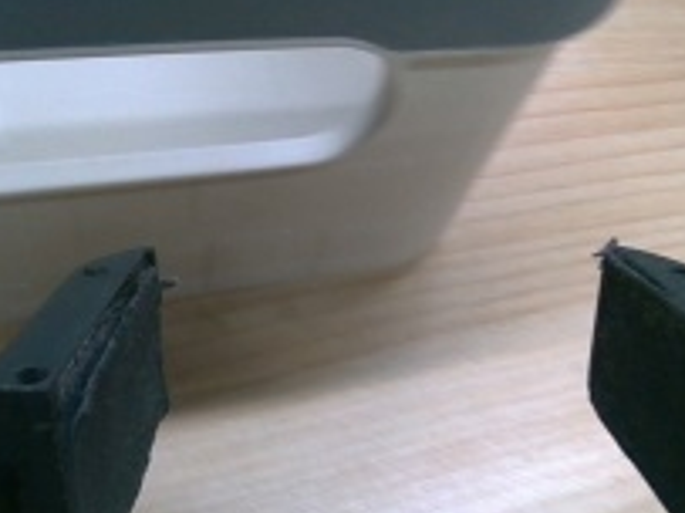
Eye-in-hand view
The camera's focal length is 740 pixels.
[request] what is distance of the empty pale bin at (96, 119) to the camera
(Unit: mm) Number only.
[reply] 194
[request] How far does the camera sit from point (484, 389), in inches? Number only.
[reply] 6.6
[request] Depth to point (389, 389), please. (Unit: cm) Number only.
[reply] 16.3
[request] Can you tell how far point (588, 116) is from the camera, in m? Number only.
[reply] 0.238
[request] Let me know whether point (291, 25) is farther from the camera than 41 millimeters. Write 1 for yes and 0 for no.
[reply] 1
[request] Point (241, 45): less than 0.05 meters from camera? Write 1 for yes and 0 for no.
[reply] 0
